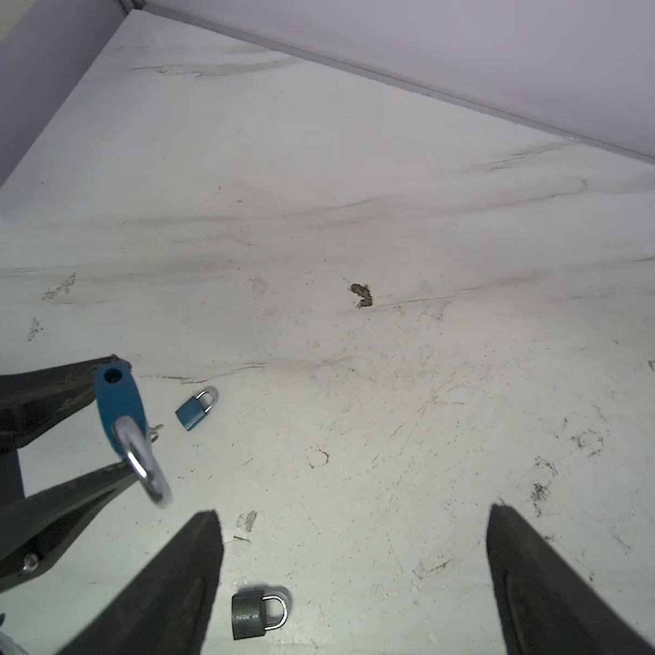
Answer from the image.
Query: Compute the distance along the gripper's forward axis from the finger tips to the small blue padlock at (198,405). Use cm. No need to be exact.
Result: 25 cm
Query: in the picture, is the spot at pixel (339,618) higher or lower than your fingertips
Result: Lower
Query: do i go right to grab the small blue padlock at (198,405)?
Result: Nope
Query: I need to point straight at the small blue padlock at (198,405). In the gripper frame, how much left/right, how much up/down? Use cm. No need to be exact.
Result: Left: 16 cm, down: 17 cm
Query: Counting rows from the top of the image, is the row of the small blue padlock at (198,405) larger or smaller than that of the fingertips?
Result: Smaller
